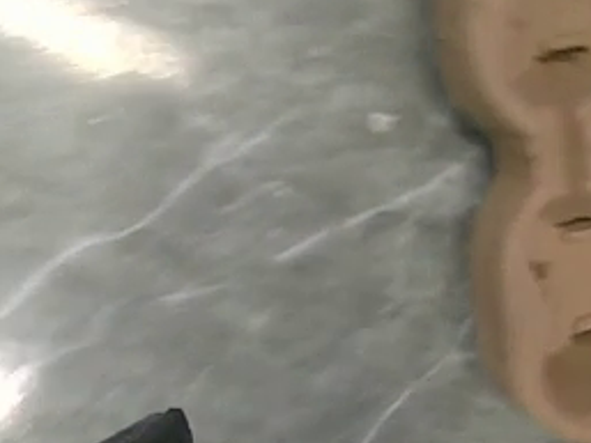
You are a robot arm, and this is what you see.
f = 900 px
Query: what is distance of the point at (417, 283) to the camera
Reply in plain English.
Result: In camera coordinates, the point at (417, 283) has a depth of 0.366 m.
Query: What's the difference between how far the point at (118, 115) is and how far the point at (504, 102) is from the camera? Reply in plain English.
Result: Measured from the camera, the point at (118, 115) sits behind the point at (504, 102) by 0.049 m.
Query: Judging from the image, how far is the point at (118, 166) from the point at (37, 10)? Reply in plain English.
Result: Straight-line distance, the point at (118, 166) to the point at (37, 10): 0.058 m.
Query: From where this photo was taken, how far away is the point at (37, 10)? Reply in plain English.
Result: The camera is separated from the point at (37, 10) by 0.334 m.
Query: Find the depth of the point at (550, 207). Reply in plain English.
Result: The point at (550, 207) is at a depth of 0.322 m.
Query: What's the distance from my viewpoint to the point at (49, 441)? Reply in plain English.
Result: The distance from the camera to the point at (49, 441) is 0.350 m.
